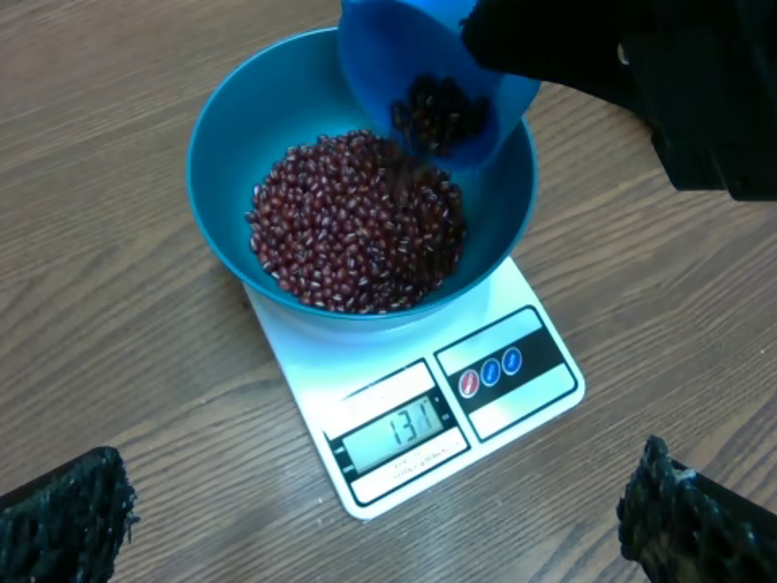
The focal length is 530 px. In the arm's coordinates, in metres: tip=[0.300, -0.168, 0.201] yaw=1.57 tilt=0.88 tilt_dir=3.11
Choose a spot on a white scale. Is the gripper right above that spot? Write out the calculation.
White scale: pixel (420, 391)
Going straight down, the gripper lands at: (367, 512)
Offset right in the image ≈ 0.027 m
Offset up in the image ≈ 0.062 m
Image right, in the arm's axes = (cos(yaw), sin(yaw)) = (cos(1.57), sin(1.57)) = (0.001, 1.000)
Image up, in the arm's axes = (-sin(yaw), cos(yaw)) = (-1.000, 0.001)
Move = offset right · image right + offset up · image up = 0.027 · (0.001, 1.000) + 0.062 · (-1.000, 0.001) = (-0.062, 0.027) m
New position = tip + move = (0.300, -0.168) + (-0.062, 0.027) = (0.238, -0.141) m
Distance to move = √((-0.062)² + 0.027²) = 0.068 m
Lined up (within 0.02 m)? 0.068 ≥ 0.02, so no
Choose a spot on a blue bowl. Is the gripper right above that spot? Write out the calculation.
Blue bowl: pixel (282, 102)
Going straight down, the gripper lands at: (367, 512)
Offset right in the image ≈ -0.055 m
Offset up in the image ≈ 0.210 m
Image right, in the arm's axes = (cos(yaw), sin(yaw)) = (cos(1.57), sin(1.57)) = (0.001, 1.000)
Image up, in the arm's axes = (-sin(yaw), cos(yaw)) = (-1.000, 0.001)
Move = offset right · image right + offset up · image up = -0.055 · (0.001, 1.000) + 0.210 · (-1.000, 0.001) = (-0.210, -0.055) m
New position = tip + move = (0.300, -0.168) + (-0.210, -0.055) = (0.090, -0.223) m
Distance to move = √((-0.210)² + (-0.055)²) = 0.217 m
Lined up (within 0.02 m)? 0.217 ≥ 0.02, so no
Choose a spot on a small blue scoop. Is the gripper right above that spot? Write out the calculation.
Small blue scoop: pixel (402, 46)
Going straight down, the gripper lands at: (367, 512)
Offset right in the image ≈ 0.008 m
Offset up in the image ≈ 0.181 m
Image right, in the arm's axes = (cos(yaw), sin(yaw)) = (cos(1.57), sin(1.57)) = (0.001, 1.000)
Image up, in the arm's axes = (-sin(yaw), cos(yaw)) = (-1.000, 0.001)
Move = offset right · image right + offset up · image up = 0.008 · (0.001, 1.000) + 0.181 · (-1.000, 0.001) = (-0.181, 0.008) m
New position = tip + move = (0.300, -0.168) + (-0.181, 0.008) = (0.119, -0.160) m
Distance to move = √((-0.181)² + 0.008²) = 0.181 m
Lined up (within 0.02 m)? 0.181 ≥ 0.02, so no
